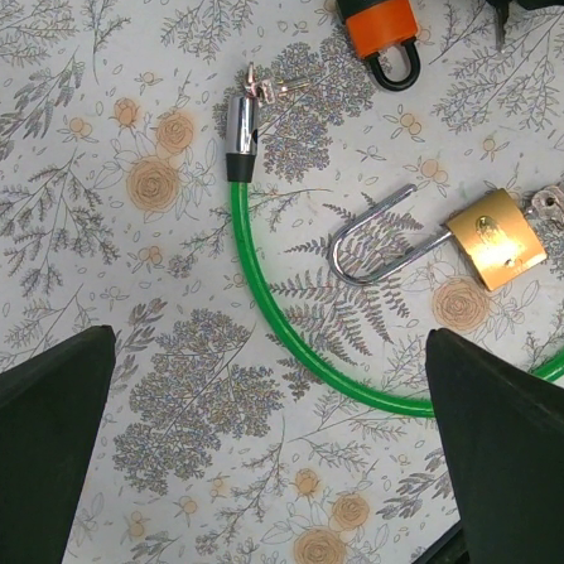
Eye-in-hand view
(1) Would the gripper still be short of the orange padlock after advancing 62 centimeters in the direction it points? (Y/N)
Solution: N
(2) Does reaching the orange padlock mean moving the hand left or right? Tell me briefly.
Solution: Should be right.
